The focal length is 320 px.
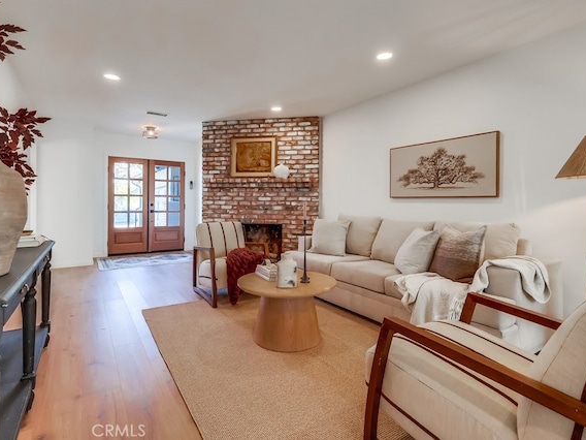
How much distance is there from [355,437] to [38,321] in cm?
285

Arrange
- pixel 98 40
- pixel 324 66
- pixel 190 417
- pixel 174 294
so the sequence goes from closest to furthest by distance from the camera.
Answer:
pixel 190 417
pixel 98 40
pixel 324 66
pixel 174 294

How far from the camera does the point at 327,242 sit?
3753 mm

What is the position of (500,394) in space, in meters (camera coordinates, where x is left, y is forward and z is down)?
(-0.70, 1.08, 0.58)

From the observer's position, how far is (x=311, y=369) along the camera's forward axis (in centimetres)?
207

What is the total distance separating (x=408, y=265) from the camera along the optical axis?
2763 mm

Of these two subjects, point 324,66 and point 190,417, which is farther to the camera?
point 324,66

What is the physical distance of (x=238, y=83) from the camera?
3500mm

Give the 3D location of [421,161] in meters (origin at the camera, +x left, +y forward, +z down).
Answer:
(-1.40, 3.48, -0.64)

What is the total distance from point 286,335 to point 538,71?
2.90m

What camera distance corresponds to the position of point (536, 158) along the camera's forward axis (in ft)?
8.66

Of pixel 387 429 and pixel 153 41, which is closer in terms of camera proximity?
pixel 387 429

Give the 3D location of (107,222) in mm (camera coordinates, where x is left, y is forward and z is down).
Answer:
(3671, 6159, 50)

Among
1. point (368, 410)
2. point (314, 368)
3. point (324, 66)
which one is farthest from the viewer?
point (324, 66)

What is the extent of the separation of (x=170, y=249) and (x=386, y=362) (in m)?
6.38

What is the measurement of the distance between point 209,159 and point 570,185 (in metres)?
4.38

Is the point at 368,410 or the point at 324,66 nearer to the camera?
the point at 368,410

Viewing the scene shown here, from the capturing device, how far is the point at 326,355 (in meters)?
2.24

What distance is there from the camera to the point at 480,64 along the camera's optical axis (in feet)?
9.80

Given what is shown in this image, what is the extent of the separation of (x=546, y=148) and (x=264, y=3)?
2.43 meters

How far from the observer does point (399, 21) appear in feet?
7.57

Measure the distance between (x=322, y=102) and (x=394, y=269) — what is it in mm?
2411

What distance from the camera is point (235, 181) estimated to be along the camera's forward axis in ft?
16.4
